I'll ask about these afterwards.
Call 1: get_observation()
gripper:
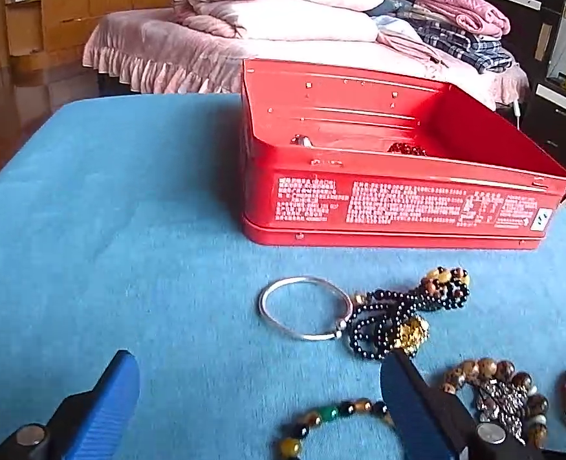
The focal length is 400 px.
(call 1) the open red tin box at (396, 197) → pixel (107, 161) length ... 239 mm.
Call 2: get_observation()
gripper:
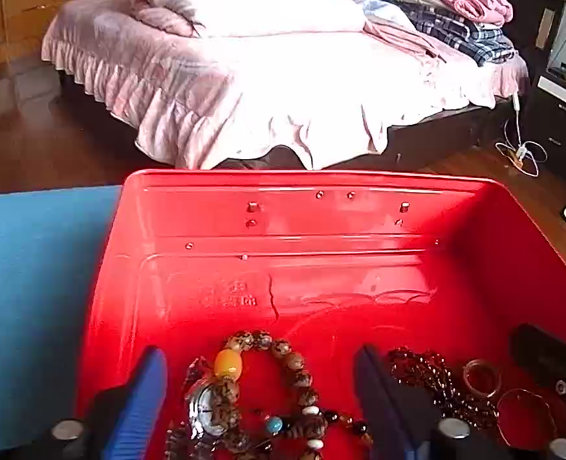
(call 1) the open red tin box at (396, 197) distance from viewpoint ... 236 mm.
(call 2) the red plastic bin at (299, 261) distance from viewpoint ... 265 mm.
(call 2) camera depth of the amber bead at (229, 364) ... 172 mm.
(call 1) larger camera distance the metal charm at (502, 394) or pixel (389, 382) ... The metal charm at (502, 394).
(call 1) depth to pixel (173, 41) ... 1244 mm.
